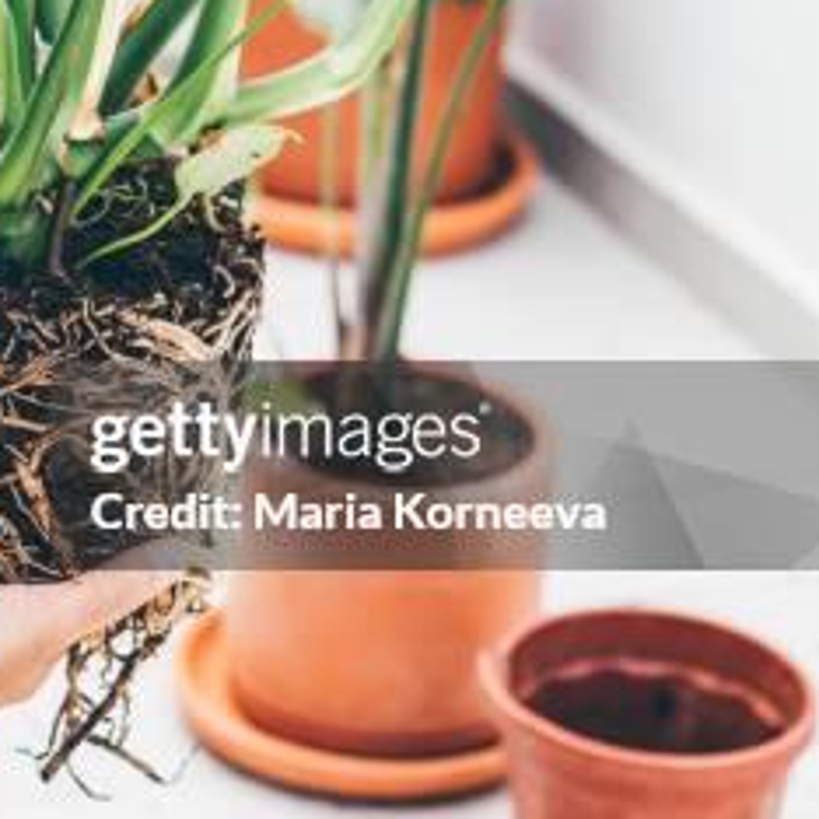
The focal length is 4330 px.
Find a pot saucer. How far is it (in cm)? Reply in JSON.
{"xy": [309, 761], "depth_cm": 226.1}
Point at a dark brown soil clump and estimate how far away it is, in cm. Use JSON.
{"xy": [33, 397], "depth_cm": 155.9}
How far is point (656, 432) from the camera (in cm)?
269.9
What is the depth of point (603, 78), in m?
3.124
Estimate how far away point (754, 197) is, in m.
2.887
